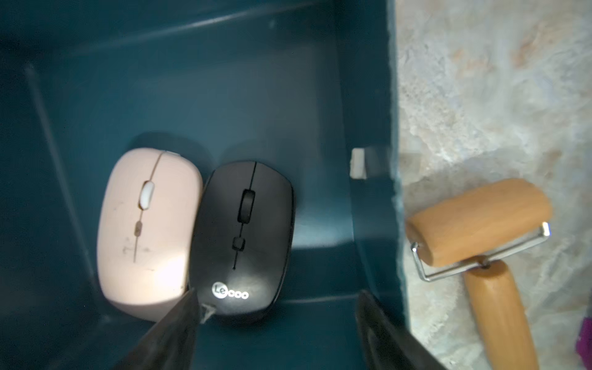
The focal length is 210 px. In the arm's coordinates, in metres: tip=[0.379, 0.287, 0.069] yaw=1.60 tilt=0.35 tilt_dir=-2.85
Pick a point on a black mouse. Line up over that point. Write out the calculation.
Black mouse: at (243, 237)
Spot straight below the gripper: (289, 274)
Error right in the picture ≈ -0.026 m
Error up in the picture ≈ 0.020 m
Picture right, in the arm's axes = (cos(yaw), sin(yaw)) = (cos(1.60), sin(1.60)) = (-0.029, 1.000)
Picture up, in the arm's axes = (-sin(yaw), cos(yaw)) = (-1.000, -0.029)
Move = error right * picture right + error up * picture up = -0.026 * (-0.029, 1.000) + 0.020 * (-1.000, -0.029) = (-0.019, -0.027) m
Goal = tip + move = (0.379, 0.287) + (-0.019, -0.027) = (0.360, 0.260) m
Distance to move = sqrt((-0.019)^2 + (-0.027)^2) = 0.033 m
Already lined up (within 0.02 m)? 0.033 >= 0.02, so no
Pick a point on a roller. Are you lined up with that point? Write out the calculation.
Roller: at (480, 221)
Spot straight below the gripper: (289, 274)
Error right in the picture ≈ 0.098 m
Error up in the picture ≈ 0.032 m
Picture right, in the arm's axes = (cos(yaw), sin(yaw)) = (cos(1.60), sin(1.60)) = (-0.029, 1.000)
Picture up, in the arm's axes = (-sin(yaw), cos(yaw)) = (-1.000, -0.029)
Move = error right * picture right + error up * picture up = 0.098 * (-0.029, 1.000) + 0.032 * (-1.000, -0.029) = (-0.035, 0.097) m
Goal = tip + move = (0.379, 0.287) + (-0.035, 0.097) = (0.344, 0.384) m
Distance to move = sqrt((-0.035)^2 + 0.097^2) = 0.103 m
Lined up (within 0.02 m)? 0.103 >= 0.02, so no
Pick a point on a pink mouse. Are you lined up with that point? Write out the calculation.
Pink mouse: at (144, 230)
Spot straight below the gripper: (289, 274)
Error right in the picture ≈ -0.084 m
Error up in the picture ≈ 0.022 m
Picture right, in the arm's axes = (cos(yaw), sin(yaw)) = (cos(1.60), sin(1.60)) = (-0.029, 1.000)
Picture up, in the arm's axes = (-sin(yaw), cos(yaw)) = (-1.000, -0.029)
Move = error right * picture right + error up * picture up = -0.084 * (-0.029, 1.000) + 0.022 * (-1.000, -0.029) = (-0.020, -0.085) m
Goal = tip + move = (0.379, 0.287) + (-0.020, -0.085) = (0.359, 0.202) m
Distance to move = sqrt((-0.020)^2 + (-0.085)^2) = 0.087 m
Lined up (within 0.02 m)? 0.087 >= 0.02, so no
